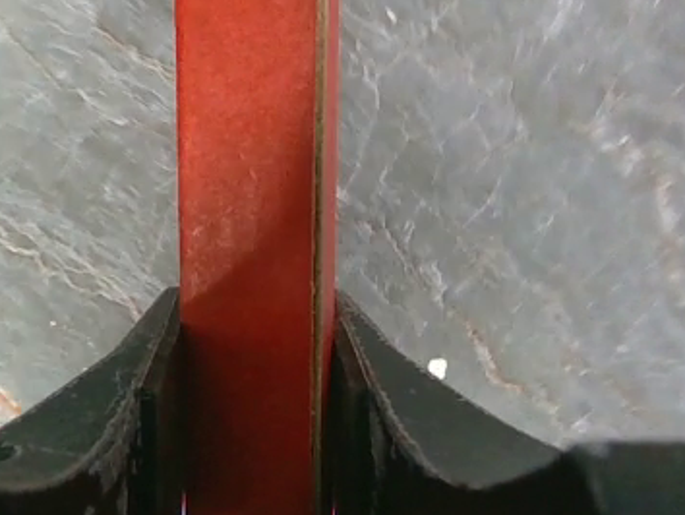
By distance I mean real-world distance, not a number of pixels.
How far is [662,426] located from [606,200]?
0.087 meters

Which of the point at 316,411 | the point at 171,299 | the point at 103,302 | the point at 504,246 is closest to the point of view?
the point at 316,411

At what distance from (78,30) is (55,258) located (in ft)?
0.207

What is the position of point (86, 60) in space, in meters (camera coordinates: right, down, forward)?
(-0.070, -0.054, 0.199)

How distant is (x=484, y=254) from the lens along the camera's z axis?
0.252 m

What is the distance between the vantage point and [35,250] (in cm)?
20.0

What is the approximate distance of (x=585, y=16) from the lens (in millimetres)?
255

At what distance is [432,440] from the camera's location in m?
0.081

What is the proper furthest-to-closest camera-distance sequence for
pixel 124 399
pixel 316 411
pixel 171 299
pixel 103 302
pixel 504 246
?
1. pixel 504 246
2. pixel 103 302
3. pixel 171 299
4. pixel 316 411
5. pixel 124 399

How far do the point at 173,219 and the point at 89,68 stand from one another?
0.157ft

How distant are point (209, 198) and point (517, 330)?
169mm

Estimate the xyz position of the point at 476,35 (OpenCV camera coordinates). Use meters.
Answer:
(0.042, -0.070, 0.242)

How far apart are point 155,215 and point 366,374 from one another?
0.415ft

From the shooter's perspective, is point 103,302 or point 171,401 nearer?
point 171,401

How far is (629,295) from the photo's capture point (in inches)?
10.84

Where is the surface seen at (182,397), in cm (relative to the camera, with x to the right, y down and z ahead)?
(-2.5, 2.2, 11.9)

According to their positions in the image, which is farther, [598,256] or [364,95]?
[598,256]

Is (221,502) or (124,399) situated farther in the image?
(221,502)

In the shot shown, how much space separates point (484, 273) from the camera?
0.829 feet

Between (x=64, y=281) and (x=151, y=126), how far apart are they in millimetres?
50

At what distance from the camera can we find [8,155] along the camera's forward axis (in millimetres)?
195

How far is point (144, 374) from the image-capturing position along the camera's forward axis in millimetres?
99

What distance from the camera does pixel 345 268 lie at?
0.235m
